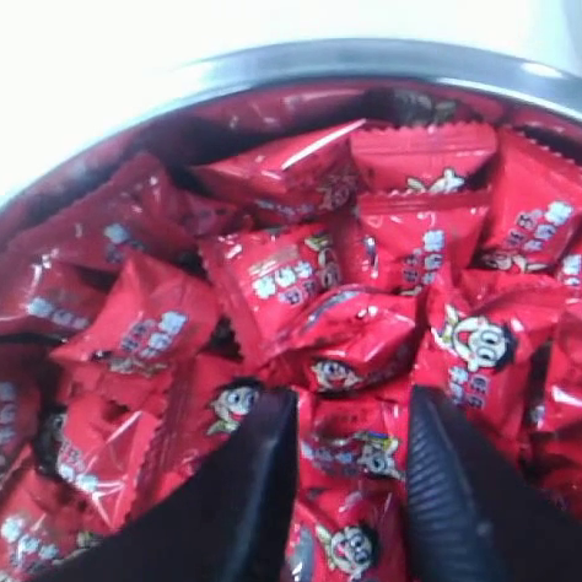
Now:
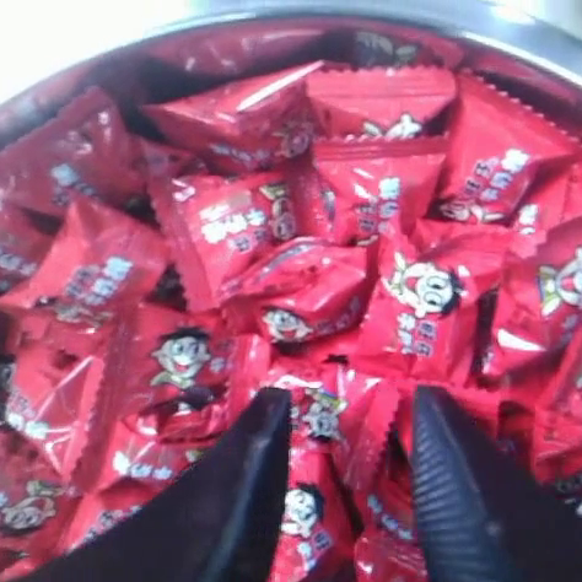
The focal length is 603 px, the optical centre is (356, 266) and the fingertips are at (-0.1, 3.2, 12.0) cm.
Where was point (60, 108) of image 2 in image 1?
[112, 173]
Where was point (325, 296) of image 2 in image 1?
[376, 346]
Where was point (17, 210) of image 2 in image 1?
[71, 268]
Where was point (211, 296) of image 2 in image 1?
[263, 347]
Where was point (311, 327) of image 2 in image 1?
[360, 376]
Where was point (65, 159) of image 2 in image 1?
[117, 219]
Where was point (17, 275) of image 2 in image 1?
[70, 330]
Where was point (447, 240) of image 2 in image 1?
[495, 292]
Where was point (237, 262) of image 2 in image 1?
[288, 315]
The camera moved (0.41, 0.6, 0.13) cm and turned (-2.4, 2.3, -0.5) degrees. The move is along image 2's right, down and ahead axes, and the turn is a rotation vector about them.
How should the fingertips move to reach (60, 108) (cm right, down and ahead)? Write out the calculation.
In image 1: (112, 173)
Lens distortion: small
Corrected for the turn = (112, 173) rotated by (2.4, -2.3, 0.5) degrees = (82, 143)
Parallax in y = 143 - 108 = 35 px
Pixels from centre = 143 - 266 = -123 px
Depth = (focal length * move down - pixels from centre * move ahead) / parallax = (603 * 0.6 - (-123) * 0.13) / 35 = (361.8 - (-15.99)) / 35 = 377.79 / 35 = 10.8 cm
Right of the camera = (x - centre x) * depth / focal length = (60 - 356) * 10.8 / 603 = -5.3 cm
Down from the camera = (y - centre y) * depth / focal length = (108 - 266) * 10.8 / 603 = -2.8 cm
From the fingertips = (right, down, depth) - fingertips = (-5.3, -2.8, 10.8) - (-0.1, 3.2, 12.0) = (-5.2, -6.0, -1.2) cm
Between the fingers? no
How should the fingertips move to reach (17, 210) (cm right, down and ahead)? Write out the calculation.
In image 1: (71, 268)
Lens distortion: small
Corrected for the turn = (71, 268) rotated by (2.4, -2.3, 0.5) degrees = (41, 240)
Parallax in y = 240 - 210 = 30 px
Pixels from centre = 240 - 266 = -26 px
Depth = (focal length * move down - pixels from centre * move ahead) / parallax = (603 * 0.6 - (-26) * 0.13) / 30 = (361.8 - (-3.38)) / 30 = 365.18 / 30 = 12.2 cm
Right of the camera = (x - centre x) * depth / focal length = (17 - 356) * 12.2 / 603 = -6.9 cm
Down from the camera = (y - centre y) * depth / focal length = (210 - 266) * 12.2 / 603 = -1.1 cm
From the fingertips = (right, down, depth) - fingertips = (-6.9, -1.1, 12.2) - (-0.1, 3.2, 12.0) = (-6.8, -4.3, 0.2) cm
Between the fingers? no
